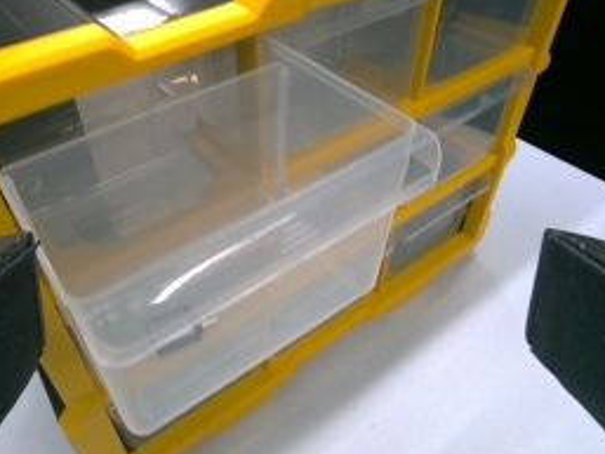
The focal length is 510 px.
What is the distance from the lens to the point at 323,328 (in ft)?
1.405

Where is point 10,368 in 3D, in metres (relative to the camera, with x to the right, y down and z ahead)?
(-0.045, 0.022, 0.074)

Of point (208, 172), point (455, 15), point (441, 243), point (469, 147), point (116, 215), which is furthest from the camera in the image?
point (441, 243)

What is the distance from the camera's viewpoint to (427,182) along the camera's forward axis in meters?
0.161

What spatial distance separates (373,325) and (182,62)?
326 millimetres

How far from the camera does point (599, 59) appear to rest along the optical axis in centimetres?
98.0

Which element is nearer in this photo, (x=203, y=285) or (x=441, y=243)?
(x=203, y=285)

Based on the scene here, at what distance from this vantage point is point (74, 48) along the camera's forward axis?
157mm

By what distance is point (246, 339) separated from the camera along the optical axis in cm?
17.7

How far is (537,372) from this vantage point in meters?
0.441

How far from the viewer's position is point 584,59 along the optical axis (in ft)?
3.292

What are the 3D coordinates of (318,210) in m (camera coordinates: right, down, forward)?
(0.004, -0.004, 0.139)

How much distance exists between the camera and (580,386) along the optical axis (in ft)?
0.295

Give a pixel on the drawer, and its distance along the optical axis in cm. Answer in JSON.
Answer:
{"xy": [227, 229], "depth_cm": 12.7}

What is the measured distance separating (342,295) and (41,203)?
0.117 m

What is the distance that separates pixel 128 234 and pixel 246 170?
0.189ft

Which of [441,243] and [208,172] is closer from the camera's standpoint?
[208,172]

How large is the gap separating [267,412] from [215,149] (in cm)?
26.4
